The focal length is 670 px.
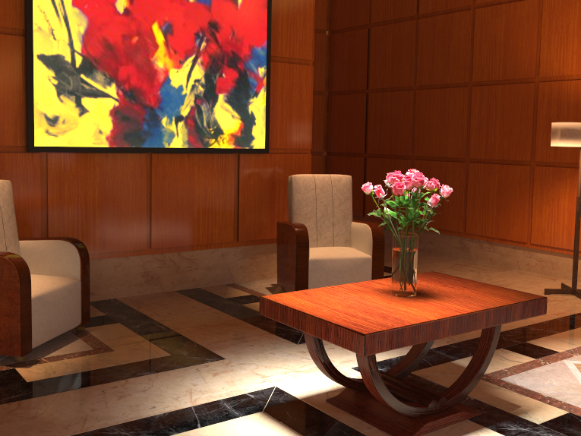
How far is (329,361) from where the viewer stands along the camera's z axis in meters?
3.11

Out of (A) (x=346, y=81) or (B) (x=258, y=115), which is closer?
(B) (x=258, y=115)

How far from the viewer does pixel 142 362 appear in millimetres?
3784

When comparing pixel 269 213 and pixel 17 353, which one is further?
pixel 269 213

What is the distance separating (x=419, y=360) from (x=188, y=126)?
2.78 metres

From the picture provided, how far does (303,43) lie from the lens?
597cm

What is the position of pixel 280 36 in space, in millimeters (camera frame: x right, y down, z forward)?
(-86, -1580, 5820)

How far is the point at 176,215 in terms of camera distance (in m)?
5.43

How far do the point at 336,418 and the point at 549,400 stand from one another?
1.10 meters

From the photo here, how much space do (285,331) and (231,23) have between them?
8.48 feet

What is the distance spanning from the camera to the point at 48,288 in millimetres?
3964

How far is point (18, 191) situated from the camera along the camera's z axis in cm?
470

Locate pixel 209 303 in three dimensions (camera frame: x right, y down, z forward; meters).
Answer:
(-0.62, 0.65, 5.14)

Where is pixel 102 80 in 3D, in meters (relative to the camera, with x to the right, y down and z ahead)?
(-1.37, -1.00, 4.89)

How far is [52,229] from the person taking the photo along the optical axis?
486 cm

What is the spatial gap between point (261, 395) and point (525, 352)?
5.73 feet

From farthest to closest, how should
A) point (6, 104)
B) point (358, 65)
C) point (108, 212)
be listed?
point (358, 65)
point (108, 212)
point (6, 104)

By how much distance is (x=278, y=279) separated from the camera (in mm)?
5589

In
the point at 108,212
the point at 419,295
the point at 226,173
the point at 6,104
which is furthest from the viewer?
the point at 226,173

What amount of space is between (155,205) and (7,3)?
5.85 ft

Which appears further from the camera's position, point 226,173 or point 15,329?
point 226,173

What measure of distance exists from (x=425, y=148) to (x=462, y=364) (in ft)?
13.5

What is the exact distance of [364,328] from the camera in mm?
2618
